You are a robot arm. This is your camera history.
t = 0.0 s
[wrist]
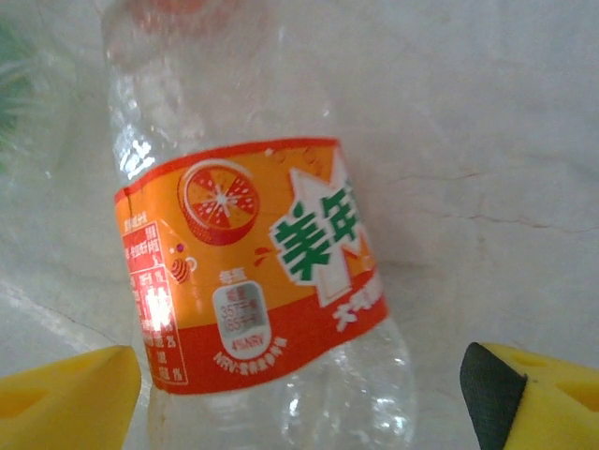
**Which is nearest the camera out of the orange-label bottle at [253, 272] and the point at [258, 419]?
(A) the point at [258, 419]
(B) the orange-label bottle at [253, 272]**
(B)

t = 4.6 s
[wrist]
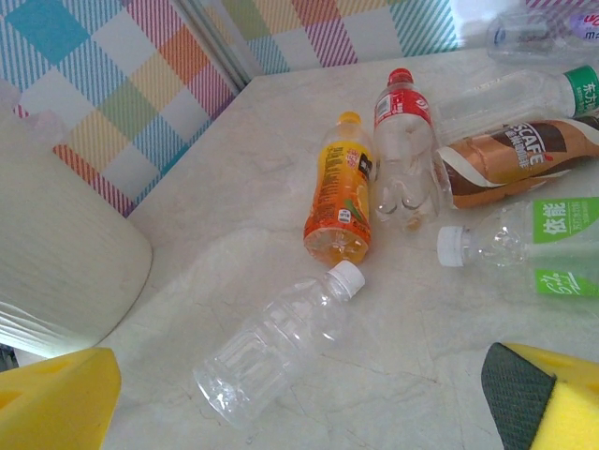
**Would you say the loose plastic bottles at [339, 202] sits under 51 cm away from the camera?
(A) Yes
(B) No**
(A)

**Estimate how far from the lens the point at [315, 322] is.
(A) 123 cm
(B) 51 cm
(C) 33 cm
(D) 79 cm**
(C)

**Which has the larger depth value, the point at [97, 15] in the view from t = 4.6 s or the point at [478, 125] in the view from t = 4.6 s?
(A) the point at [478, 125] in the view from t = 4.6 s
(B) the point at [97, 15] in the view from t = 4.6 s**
(B)

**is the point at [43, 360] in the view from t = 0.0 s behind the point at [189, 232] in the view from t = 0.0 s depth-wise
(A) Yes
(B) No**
(A)

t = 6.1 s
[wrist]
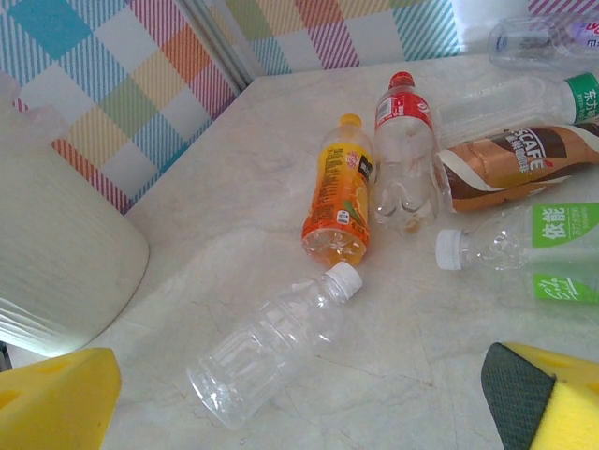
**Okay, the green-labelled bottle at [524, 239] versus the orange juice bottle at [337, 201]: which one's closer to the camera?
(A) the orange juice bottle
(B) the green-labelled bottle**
(B)

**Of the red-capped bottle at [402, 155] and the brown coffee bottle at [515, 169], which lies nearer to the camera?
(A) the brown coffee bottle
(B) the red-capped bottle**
(A)

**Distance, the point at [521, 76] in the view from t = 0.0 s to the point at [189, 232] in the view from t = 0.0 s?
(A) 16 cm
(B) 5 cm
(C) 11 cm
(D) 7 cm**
(C)

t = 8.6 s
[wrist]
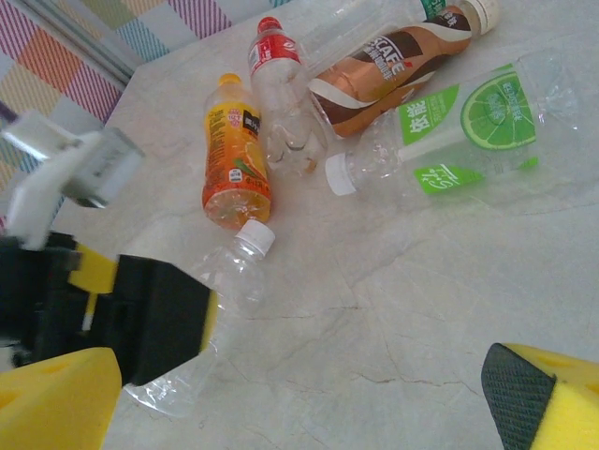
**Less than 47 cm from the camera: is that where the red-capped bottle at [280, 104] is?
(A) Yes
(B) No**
(A)

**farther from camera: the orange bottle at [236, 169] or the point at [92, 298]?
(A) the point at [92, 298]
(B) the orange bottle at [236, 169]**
(B)

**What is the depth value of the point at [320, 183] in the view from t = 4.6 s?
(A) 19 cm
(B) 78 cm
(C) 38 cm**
(C)

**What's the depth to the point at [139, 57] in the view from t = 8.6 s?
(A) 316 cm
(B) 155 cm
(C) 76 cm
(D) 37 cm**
(C)

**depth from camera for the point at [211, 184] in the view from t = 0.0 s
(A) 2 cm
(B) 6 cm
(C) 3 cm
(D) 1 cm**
(B)

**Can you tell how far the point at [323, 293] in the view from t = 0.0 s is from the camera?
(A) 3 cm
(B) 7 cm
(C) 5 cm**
(B)

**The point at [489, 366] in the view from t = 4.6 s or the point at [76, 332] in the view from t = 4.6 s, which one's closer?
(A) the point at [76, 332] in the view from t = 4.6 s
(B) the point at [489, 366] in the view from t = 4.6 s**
(B)

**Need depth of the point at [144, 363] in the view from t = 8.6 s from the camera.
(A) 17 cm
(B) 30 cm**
(A)

